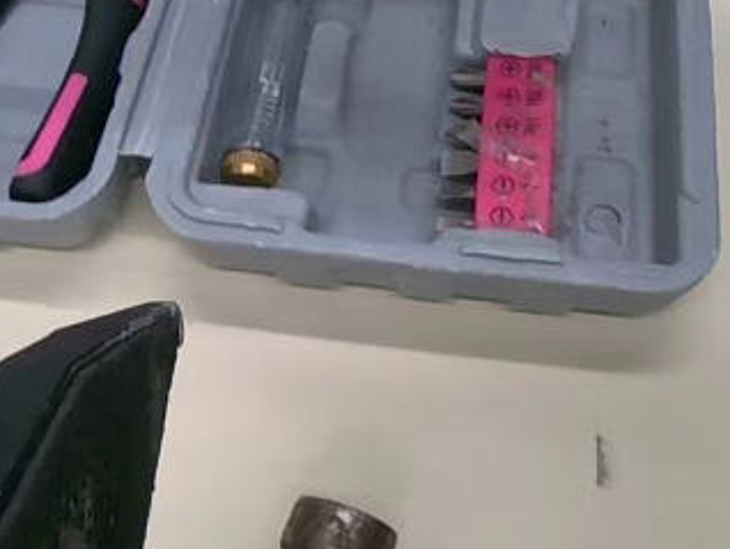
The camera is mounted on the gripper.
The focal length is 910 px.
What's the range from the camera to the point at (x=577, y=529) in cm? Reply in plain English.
The depth is 17.9 cm.
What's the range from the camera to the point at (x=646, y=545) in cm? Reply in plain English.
The depth is 17.7 cm.
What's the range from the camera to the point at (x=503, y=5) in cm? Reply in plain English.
The depth is 20.5 cm.
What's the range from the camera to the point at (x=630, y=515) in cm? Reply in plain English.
The depth is 17.9 cm.
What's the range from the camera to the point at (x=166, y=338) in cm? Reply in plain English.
The depth is 10.0 cm.
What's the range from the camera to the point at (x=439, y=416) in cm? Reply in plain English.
The depth is 19.0 cm.
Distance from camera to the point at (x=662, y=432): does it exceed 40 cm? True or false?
False
